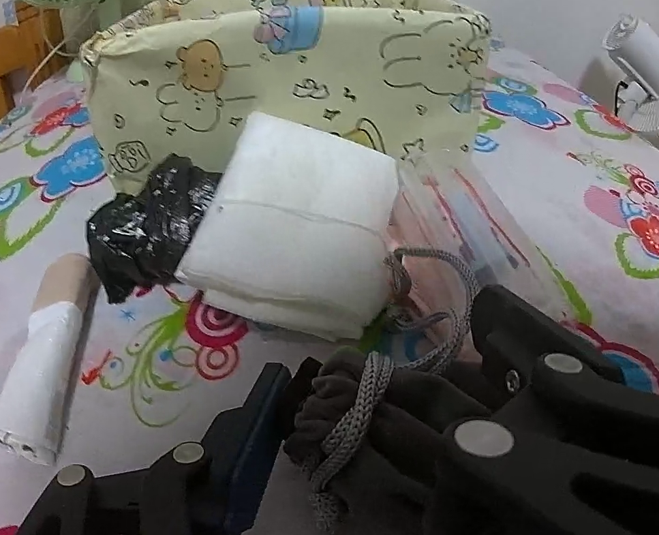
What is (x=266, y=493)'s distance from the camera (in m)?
0.114

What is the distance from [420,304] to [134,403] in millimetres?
114

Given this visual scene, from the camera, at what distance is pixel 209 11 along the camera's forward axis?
263 millimetres

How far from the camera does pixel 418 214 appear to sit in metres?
0.167

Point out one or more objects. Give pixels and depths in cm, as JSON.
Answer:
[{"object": "white folded cloth", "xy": [302, 225], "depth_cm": 14.9}, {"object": "white roll", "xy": [39, 375], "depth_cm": 12.6}, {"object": "yellow fabric bin", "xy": [281, 75], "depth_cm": 17.1}, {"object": "dark grey drawstring pouch", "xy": [377, 422], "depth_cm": 9.1}, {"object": "black crumpled bag", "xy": [152, 225], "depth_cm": 16.4}]

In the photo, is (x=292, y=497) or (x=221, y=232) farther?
(x=221, y=232)

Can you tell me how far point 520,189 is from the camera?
0.225 meters

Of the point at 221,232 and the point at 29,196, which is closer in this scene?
the point at 221,232

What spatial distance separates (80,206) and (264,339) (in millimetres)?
164

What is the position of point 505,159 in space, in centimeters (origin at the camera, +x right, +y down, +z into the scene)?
(11.3, -7.1, 25.1)

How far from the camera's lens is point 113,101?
0.164 metres

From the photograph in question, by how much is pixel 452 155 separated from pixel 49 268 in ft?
0.695

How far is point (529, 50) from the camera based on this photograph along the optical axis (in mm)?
666

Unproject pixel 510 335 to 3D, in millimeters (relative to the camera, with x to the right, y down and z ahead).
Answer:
(39, 15, 86)

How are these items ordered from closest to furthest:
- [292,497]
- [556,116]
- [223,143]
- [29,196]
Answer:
[292,497]
[223,143]
[29,196]
[556,116]

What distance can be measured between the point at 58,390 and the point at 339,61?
17.7 centimetres

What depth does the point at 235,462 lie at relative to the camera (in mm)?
74

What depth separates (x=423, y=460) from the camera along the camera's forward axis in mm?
84
